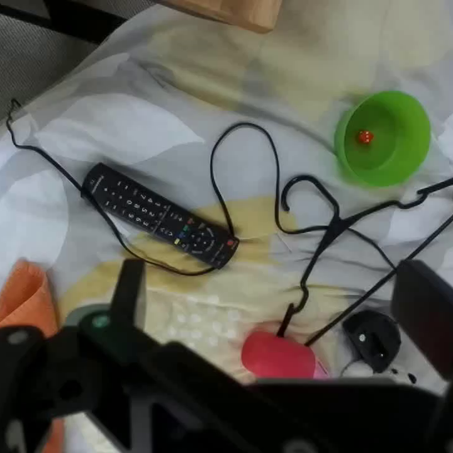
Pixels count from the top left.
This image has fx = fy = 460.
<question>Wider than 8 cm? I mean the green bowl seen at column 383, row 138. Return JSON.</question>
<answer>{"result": true}</answer>
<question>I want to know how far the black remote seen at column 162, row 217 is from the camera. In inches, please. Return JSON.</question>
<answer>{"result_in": 22.7}</answer>
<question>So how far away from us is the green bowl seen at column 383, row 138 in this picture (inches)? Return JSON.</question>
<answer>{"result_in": 24.3}</answer>
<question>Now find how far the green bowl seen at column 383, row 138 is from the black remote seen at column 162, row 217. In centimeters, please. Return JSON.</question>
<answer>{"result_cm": 31.6}</answer>
